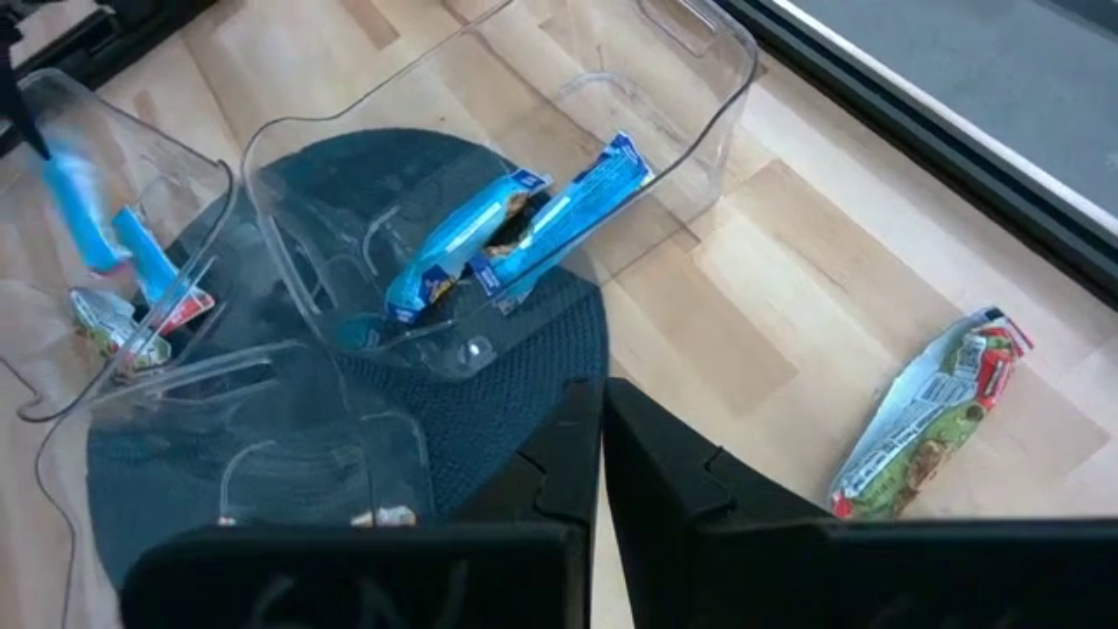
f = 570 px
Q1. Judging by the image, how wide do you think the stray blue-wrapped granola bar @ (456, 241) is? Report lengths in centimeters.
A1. It's about 2.8 centimeters across.

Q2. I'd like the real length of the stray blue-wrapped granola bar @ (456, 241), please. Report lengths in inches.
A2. I'd put the stray blue-wrapped granola bar @ (456, 241) at 5.1 inches.

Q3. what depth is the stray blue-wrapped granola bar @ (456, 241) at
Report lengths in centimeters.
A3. Around 35.9 centimeters.

